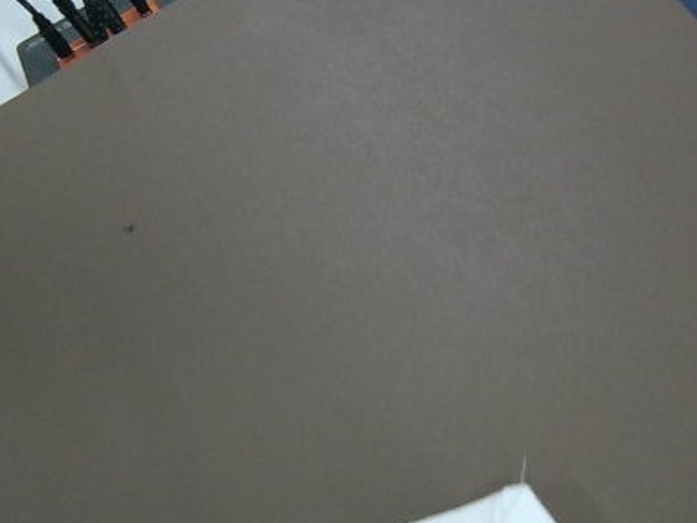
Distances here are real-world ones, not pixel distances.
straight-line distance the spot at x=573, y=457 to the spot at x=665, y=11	166 mm
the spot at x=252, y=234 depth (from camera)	295 mm
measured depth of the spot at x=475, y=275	271 mm
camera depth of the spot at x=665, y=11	295 mm
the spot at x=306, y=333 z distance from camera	277 mm
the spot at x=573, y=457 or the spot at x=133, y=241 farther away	The spot at x=133, y=241
